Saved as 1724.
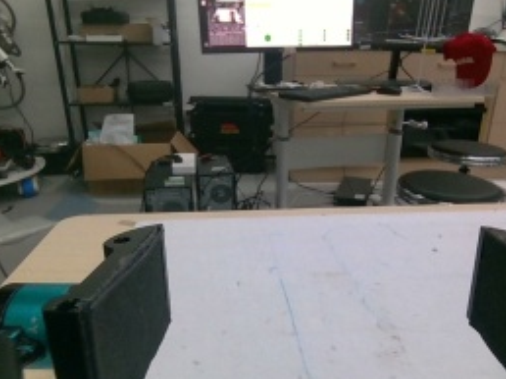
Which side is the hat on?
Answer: Right
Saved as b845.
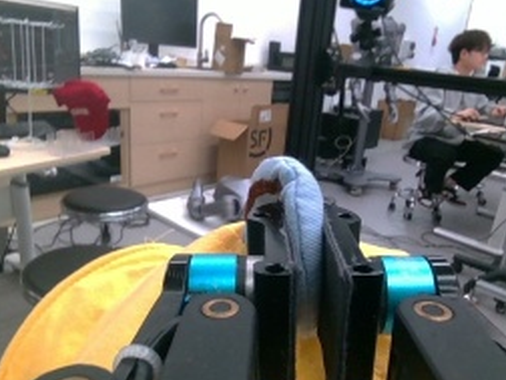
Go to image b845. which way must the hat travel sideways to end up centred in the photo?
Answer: Right
